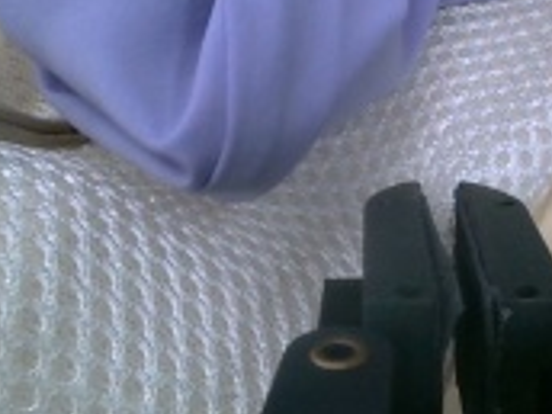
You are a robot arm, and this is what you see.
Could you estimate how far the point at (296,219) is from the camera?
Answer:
106 millimetres
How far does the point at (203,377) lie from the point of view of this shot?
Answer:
95 millimetres
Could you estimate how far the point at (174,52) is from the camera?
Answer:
92 millimetres
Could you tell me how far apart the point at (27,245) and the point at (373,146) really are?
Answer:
54 millimetres
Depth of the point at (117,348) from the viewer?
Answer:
96 millimetres
